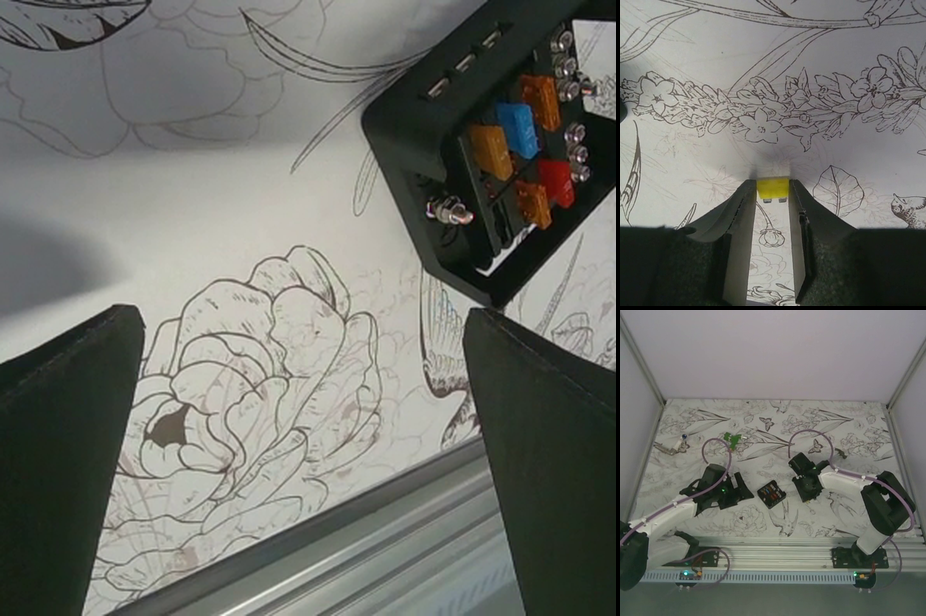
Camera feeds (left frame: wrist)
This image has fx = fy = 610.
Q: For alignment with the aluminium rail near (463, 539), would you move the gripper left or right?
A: I'm going with right.
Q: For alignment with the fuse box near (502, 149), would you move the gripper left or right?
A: I'm going with right.
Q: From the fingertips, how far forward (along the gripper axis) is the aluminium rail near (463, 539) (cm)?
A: 1.5 cm in the pointing direction.
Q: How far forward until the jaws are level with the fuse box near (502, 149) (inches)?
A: Roughly 2.3 in ahead of the tips.
